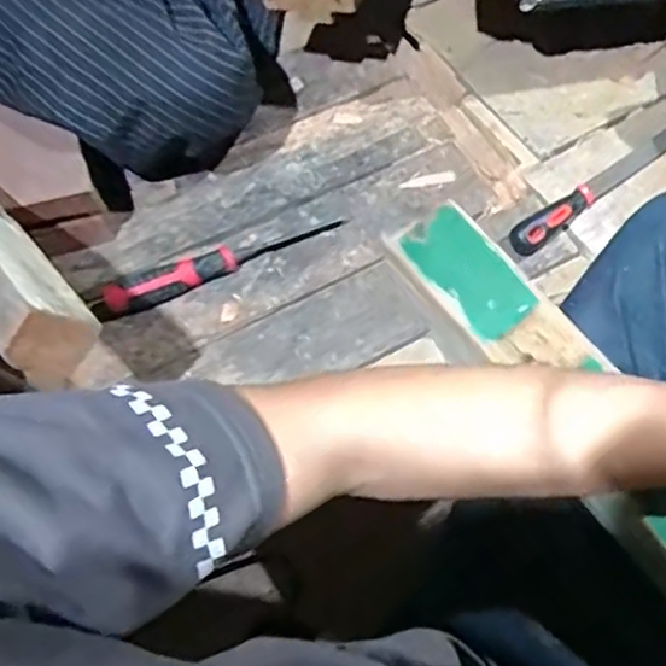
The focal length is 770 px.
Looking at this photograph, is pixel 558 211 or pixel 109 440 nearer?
pixel 109 440

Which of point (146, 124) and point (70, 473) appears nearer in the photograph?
point (70, 473)

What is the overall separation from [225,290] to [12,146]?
0.870 feet

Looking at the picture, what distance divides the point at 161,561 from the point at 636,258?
15.69 inches

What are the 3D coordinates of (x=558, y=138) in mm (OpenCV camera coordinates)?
(266, -230, 879)

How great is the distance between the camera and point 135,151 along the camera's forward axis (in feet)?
2.798

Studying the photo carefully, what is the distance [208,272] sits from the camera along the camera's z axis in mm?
817

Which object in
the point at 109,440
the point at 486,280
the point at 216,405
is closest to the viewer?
the point at 109,440

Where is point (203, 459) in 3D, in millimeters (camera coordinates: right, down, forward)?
(-51, 52, 328)

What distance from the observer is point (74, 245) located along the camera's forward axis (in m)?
0.856

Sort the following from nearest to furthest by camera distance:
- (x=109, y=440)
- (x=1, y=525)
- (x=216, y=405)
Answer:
(x=1, y=525) → (x=109, y=440) → (x=216, y=405)

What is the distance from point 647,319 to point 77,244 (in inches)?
23.40

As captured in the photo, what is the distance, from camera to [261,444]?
349 mm

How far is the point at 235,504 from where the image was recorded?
1.084 feet

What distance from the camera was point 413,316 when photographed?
2.503ft

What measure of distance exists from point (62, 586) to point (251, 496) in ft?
0.250

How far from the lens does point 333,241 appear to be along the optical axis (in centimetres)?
82.8

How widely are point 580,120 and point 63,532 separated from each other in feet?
2.586

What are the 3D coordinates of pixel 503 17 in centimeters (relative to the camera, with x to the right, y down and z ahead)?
(21.6, -39.6, 95.0)

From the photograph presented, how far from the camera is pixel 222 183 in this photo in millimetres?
893

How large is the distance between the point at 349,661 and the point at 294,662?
0.031 m

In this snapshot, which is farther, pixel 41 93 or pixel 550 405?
pixel 41 93

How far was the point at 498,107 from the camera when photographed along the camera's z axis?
0.924m
